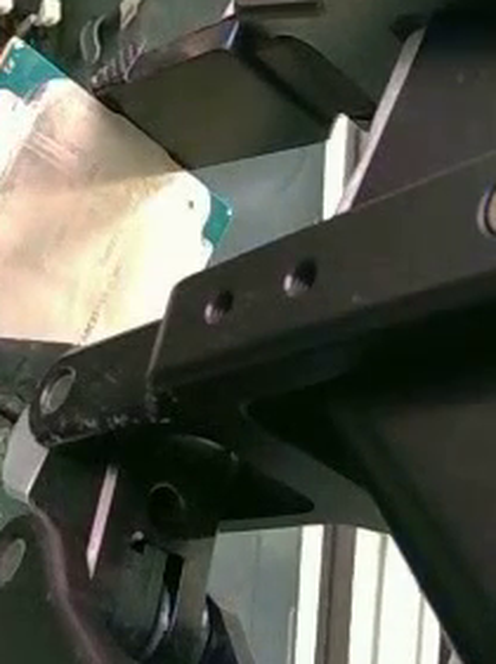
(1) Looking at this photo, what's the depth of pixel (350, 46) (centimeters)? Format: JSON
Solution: {"value_cm": 10.7}
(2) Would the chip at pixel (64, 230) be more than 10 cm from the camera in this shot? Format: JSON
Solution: {"value": true}
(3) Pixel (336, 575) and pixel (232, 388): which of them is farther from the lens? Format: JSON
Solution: {"value": "pixel (336, 575)"}
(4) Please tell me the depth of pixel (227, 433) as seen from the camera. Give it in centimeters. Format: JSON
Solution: {"value_cm": 9.6}
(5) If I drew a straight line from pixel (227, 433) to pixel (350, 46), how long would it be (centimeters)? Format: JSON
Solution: {"value_cm": 4.6}
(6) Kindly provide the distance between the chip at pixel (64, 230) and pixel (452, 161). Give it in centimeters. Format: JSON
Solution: {"value_cm": 7.5}
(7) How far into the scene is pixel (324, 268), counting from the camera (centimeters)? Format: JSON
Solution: {"value_cm": 7.7}
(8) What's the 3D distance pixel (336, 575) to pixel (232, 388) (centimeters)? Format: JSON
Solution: {"value_cm": 17.3}
